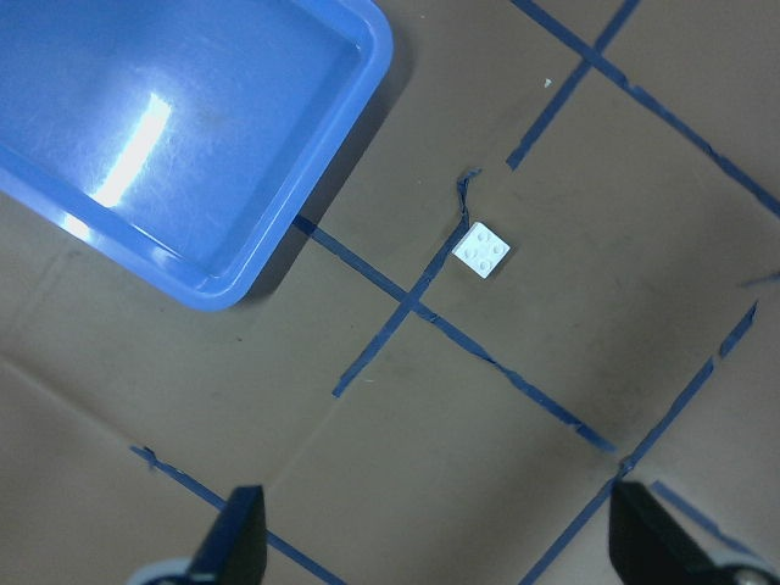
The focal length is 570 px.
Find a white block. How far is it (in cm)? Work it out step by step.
Location: (480, 249)
Edges: (465, 236), (498, 263)
Apparent size = √((498 - 465)² + (263 - 236)²) = 43 px
Physical size ≈ 3.4 cm
Depth = focal length · physical size / apparent size = 570 · 3.4 / 43 = 45.1 cm
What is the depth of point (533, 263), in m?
0.462
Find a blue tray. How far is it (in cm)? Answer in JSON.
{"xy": [172, 128], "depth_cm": 44.5}
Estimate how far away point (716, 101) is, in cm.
44.6
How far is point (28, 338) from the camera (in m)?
0.469
